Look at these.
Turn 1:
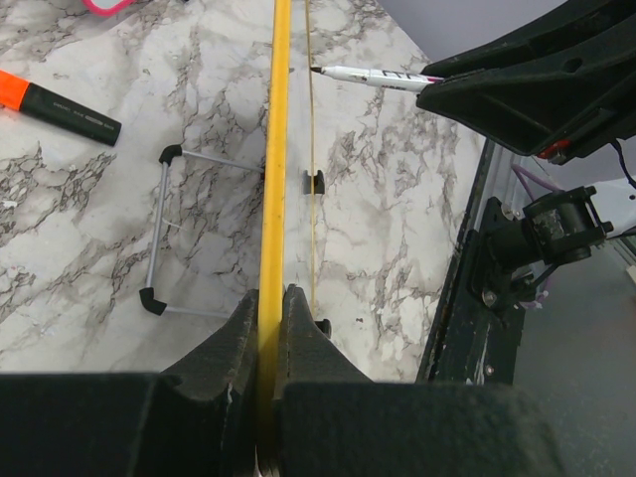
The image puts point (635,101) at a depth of 230 mm.
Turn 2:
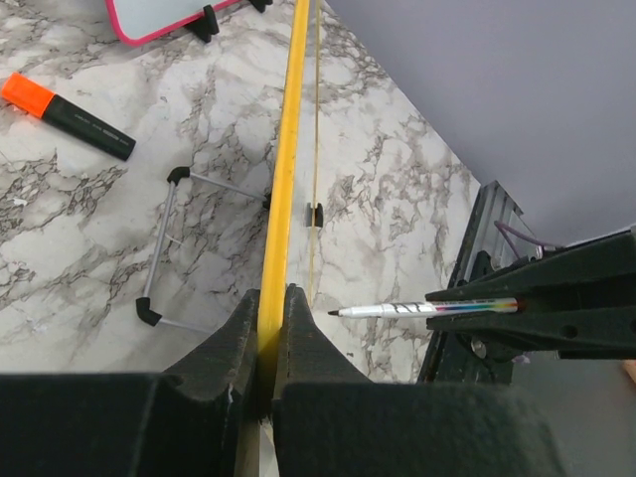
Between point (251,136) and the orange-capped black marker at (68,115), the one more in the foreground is the orange-capped black marker at (68,115).
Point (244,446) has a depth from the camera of 66 mm.
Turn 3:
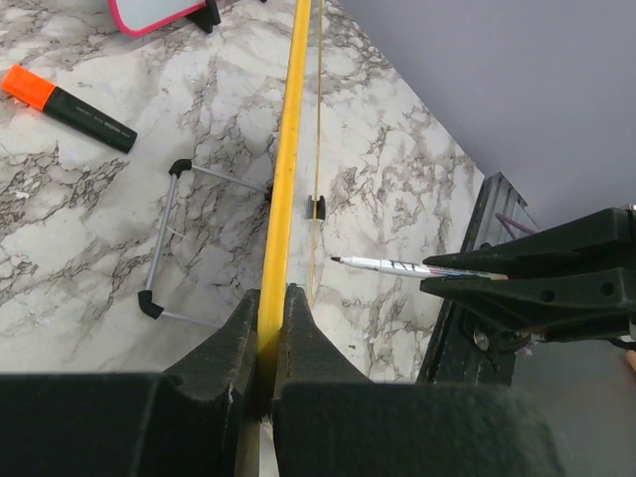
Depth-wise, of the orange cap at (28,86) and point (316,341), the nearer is point (316,341).
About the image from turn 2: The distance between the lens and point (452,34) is 741 mm.
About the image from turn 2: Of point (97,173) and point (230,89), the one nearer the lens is point (97,173).
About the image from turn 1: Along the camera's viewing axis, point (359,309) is 460 mm out.
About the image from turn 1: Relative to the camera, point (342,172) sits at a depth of 522 mm.
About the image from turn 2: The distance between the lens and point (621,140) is 730 mm.
